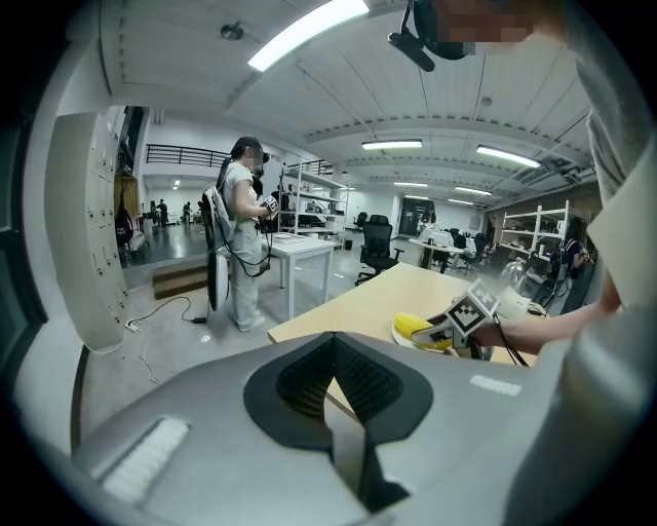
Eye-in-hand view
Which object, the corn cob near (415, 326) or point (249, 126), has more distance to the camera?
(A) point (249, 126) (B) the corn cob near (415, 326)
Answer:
A
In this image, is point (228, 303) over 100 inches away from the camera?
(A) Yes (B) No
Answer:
B
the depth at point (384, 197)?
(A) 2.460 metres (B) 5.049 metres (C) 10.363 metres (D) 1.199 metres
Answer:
B
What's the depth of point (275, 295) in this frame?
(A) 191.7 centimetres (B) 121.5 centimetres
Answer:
A
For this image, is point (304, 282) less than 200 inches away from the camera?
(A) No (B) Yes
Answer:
B
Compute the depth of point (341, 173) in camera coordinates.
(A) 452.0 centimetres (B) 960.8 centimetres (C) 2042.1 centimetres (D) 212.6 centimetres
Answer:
A
